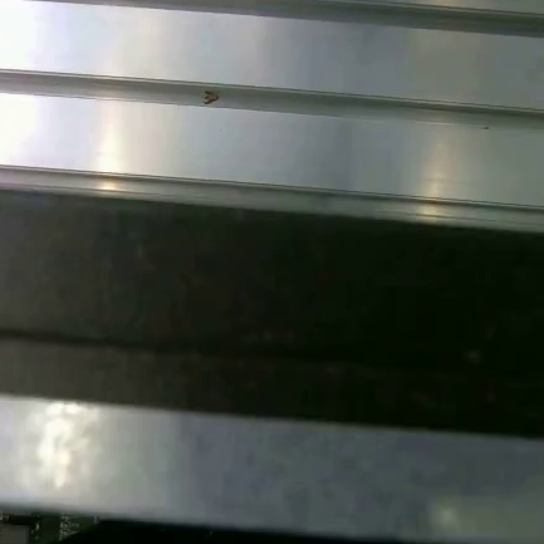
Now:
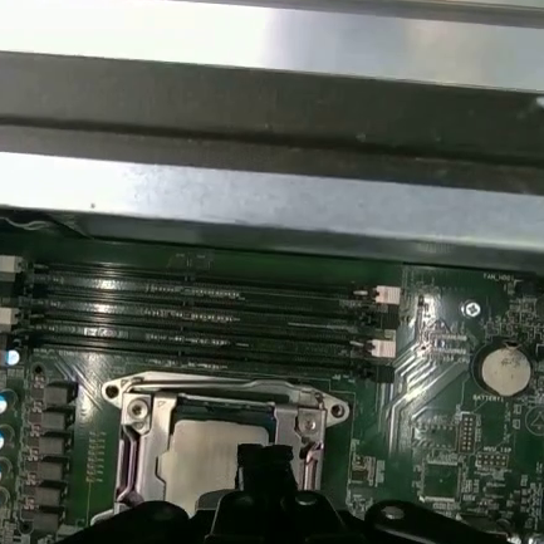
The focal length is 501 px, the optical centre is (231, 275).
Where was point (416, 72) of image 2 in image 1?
[436, 91]
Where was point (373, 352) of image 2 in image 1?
hidden
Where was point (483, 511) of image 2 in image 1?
out of view
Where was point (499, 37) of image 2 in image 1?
[532, 50]
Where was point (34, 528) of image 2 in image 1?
out of view
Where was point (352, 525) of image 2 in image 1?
on the gripper
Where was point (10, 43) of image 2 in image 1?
out of view
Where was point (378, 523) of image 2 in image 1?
on the gripper
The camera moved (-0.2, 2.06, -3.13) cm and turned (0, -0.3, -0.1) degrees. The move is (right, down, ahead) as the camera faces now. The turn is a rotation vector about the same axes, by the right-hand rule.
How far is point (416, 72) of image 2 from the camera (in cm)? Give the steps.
In image 1: (436, 91)
Lens distortion: small
Corrected for the turn = (436, 91) rotated by (0, 0.3, 0.1) degrees = (439, 91)
Parallax in x = 439 - 416 = 23 px
Pixels from centre = 439 - 231 = 208 px
Depth = (focal length · move right - pixels from centre · move ahead) / parallax = (501 · (-0.2) - 208 · (-3.13)) / 23 = (-100.2 - (-651.04)) / 23 = 550.84 / 23 = 23.9 cm
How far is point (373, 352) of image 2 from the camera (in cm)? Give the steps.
In image 1: hidden, so can't triangulate
Estimated depth ≈ 19.2 cm
